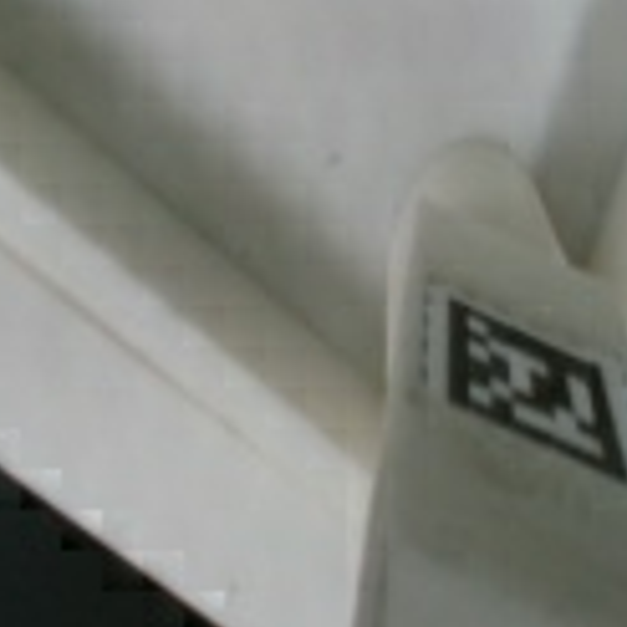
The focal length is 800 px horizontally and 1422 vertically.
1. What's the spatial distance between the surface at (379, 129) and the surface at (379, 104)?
0.3 centimetres
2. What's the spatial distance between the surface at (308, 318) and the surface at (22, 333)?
5.1 centimetres
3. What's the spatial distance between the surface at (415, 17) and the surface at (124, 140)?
5.5 centimetres
